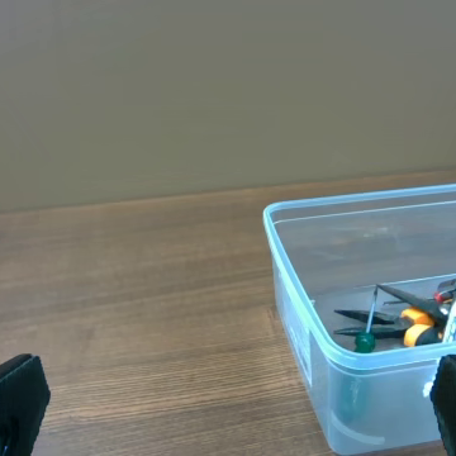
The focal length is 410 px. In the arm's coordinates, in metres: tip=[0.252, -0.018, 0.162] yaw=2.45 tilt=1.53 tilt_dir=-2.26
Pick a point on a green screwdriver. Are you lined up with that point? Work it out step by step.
Green screwdriver: at (364, 340)
Where the gripper would land, going straight down: below the picture
Error right in the picture ≈ 0.088 m
Error up in the picture ≈ 0.169 m
Picture right, in the arm's axes = (cos(yaw), sin(yaw)) = (cos(2.45), sin(2.45)) = (-0.770, 0.638)
Picture up, in the arm's axes = (-sin(yaw), cos(yaw)) = (-0.638, -0.770)
Move = error right × picture right + error up × picture up = 0.088 × (-0.770, 0.638) + 0.169 × (-0.638, -0.770) = (-0.176, -0.074) m
New position = tip + move = (0.252, -0.018) + (-0.176, -0.074) = (0.076, -0.092) m
Length of the move = √((-0.176)² + (-0.074)²) = 0.191 m
Lined up (within 0.02 m)? 0.191 ≥ 0.02, so no
